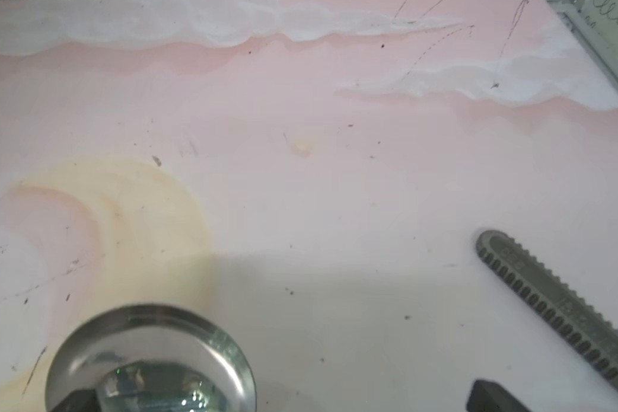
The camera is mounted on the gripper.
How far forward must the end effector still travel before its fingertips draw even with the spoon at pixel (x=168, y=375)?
Approx. 30 millimeters.
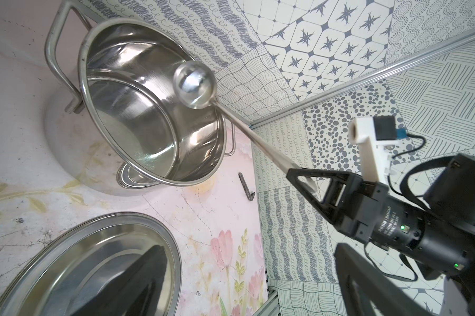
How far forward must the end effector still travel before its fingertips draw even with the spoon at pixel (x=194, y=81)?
Approx. 253 millimeters.
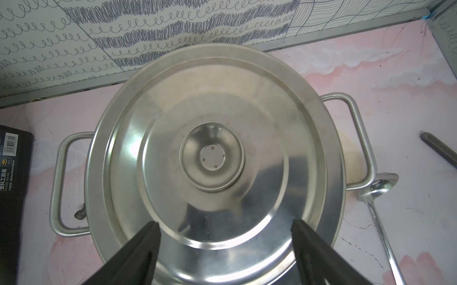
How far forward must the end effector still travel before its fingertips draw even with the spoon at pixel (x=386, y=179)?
Approx. 160 millimeters.
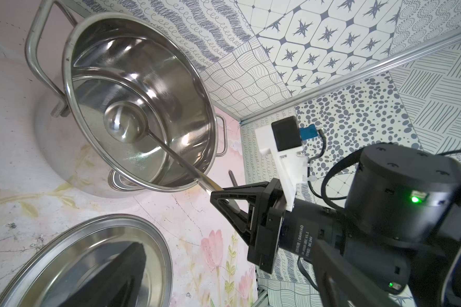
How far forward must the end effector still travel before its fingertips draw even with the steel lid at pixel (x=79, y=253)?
Approx. 118 millimeters.
